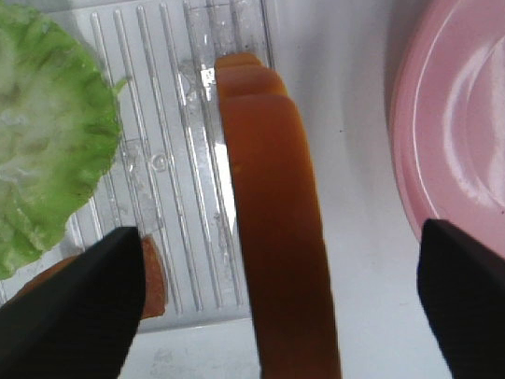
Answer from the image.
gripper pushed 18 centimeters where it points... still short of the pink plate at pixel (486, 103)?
no
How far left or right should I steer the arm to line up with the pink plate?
right by 10.3 centimeters
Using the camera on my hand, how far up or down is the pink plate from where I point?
up by 0.7 centimeters
